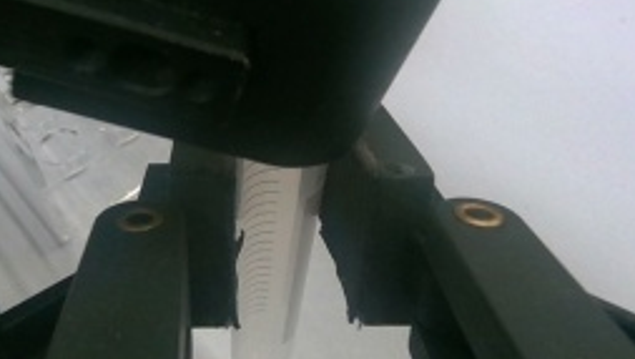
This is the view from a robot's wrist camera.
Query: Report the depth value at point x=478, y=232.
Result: Approx. 7.5 centimetres.
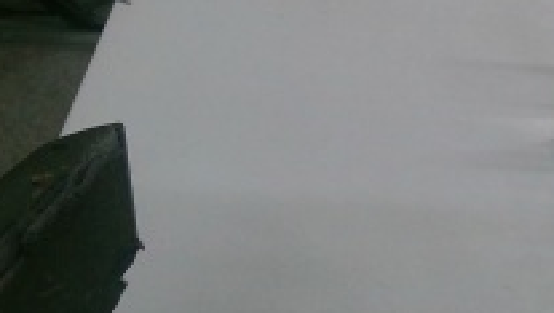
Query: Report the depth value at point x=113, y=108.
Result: Approx. 23.8 centimetres.
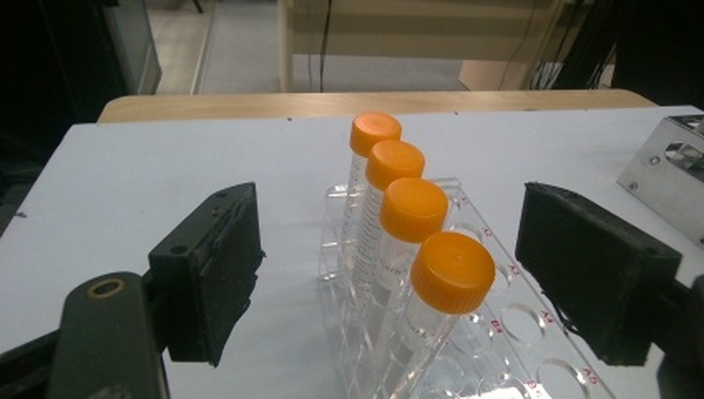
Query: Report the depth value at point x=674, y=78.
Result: Approx. 111.5 centimetres.
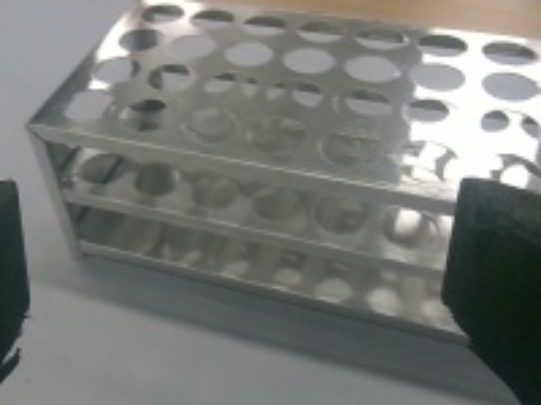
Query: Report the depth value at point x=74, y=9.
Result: Approx. 42.0 centimetres.
